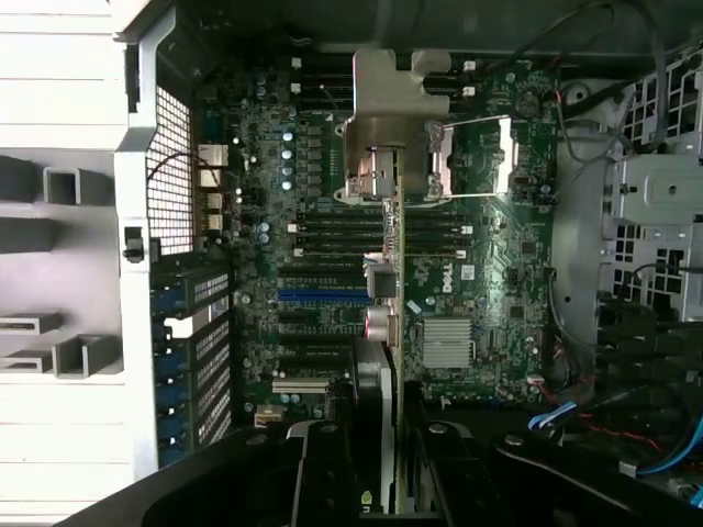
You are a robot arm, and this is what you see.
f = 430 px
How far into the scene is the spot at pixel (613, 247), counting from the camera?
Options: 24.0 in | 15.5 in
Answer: 15.5 in
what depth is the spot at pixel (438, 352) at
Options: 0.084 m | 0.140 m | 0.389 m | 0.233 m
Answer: 0.389 m
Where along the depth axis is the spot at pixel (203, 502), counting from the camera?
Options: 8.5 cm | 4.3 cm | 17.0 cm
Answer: 8.5 cm
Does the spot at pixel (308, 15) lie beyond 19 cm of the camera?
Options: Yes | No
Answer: Yes
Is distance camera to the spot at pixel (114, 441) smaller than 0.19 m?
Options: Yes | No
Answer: No
